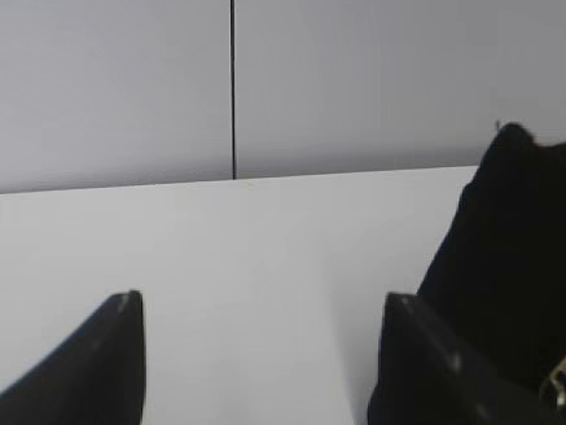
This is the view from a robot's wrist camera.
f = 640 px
- Is the point at (202, 369) in excess of 20 centimeters from the lens? (yes/no)
- Yes.
- Please tell me the depth of the point at (421, 255) as seen from the camera. Tell me briefly.
- Somewhere near 42.0 centimeters.
- What's the as-the-crow-flies distance from the point at (219, 91) to the point at (156, 223)? Tell me briefly.
- That's roughly 12.1 centimeters.
